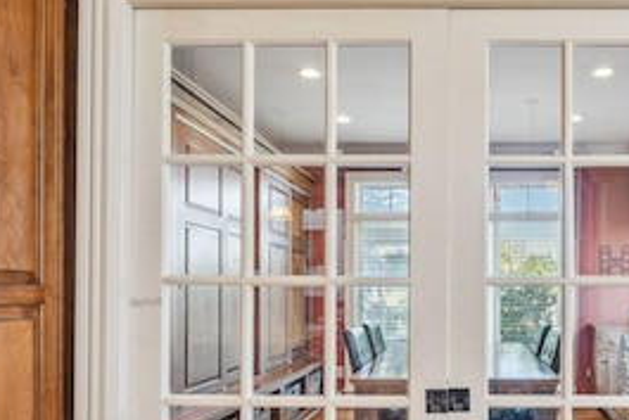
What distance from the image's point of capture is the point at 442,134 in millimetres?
1917

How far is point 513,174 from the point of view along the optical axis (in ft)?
6.16

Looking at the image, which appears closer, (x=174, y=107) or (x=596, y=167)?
(x=596, y=167)

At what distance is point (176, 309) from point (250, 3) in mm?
872

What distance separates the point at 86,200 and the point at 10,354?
0.45 meters

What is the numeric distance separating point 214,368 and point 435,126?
0.92 metres

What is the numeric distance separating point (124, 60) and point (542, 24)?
1.15m

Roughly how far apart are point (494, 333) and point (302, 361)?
55 cm

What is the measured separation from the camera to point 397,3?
196 centimetres

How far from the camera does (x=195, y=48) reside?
214 centimetres

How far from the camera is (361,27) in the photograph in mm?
1999

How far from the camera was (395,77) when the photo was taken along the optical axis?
2.00 m

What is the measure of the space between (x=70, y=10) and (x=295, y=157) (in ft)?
2.35

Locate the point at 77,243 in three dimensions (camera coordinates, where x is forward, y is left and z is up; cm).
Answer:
(204, 61, -10)

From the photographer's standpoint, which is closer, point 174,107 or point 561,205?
point 561,205

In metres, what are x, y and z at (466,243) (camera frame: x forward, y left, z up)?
(1.88, -0.43, -0.09)

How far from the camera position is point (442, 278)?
1.87 meters

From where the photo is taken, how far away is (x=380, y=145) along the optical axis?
6.42 ft

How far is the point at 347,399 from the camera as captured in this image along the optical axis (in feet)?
6.21

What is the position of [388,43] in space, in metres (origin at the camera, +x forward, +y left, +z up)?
(1.99, -0.22, 0.46)
